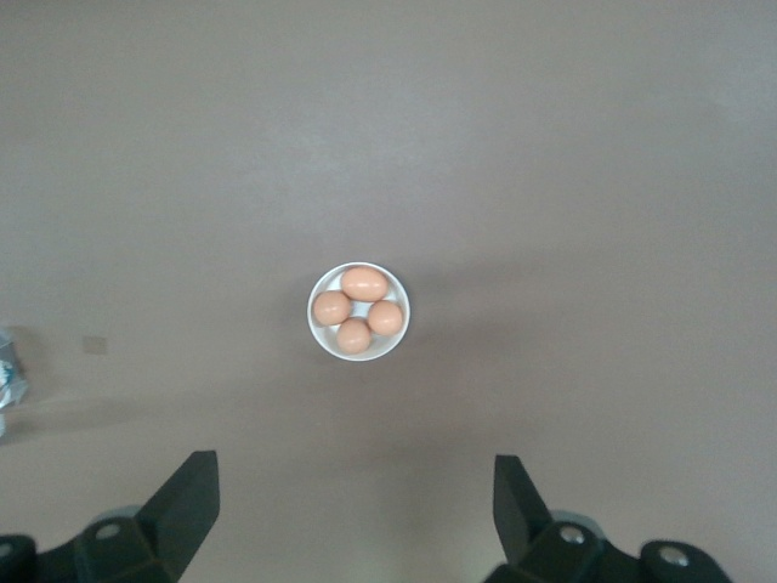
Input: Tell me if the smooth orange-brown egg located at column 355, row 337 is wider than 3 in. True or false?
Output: False
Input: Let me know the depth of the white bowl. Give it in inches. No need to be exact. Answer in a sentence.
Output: The camera is separated from the white bowl by 22 in.
